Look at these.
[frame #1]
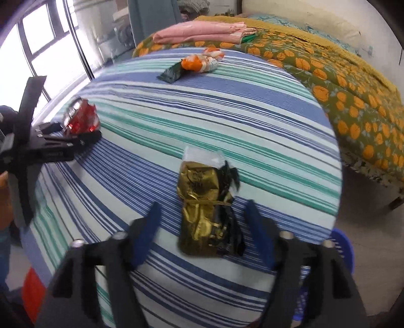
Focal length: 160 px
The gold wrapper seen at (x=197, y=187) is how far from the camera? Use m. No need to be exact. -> Approximately 0.11 m.
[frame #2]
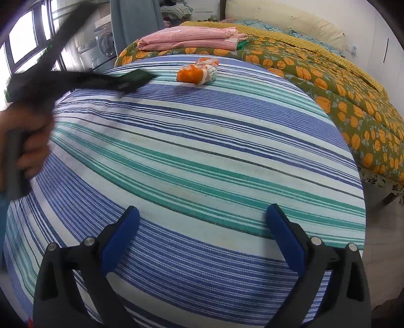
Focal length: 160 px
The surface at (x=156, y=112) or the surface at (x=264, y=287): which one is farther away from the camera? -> The surface at (x=156, y=112).
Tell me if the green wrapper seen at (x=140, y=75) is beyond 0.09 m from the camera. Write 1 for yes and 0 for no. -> 1
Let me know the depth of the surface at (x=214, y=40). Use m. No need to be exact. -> Approximately 0.34 m.
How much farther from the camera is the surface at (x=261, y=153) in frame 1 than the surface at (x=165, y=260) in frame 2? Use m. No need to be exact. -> 0.06 m.
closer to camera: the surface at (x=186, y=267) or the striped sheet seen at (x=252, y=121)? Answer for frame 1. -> The surface at (x=186, y=267).
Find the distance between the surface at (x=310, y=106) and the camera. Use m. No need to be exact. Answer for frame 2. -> Approximately 0.21 m.
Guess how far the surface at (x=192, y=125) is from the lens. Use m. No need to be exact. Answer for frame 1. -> Approximately 0.19 m.
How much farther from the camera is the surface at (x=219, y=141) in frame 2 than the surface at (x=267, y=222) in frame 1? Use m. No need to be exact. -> 0.07 m.
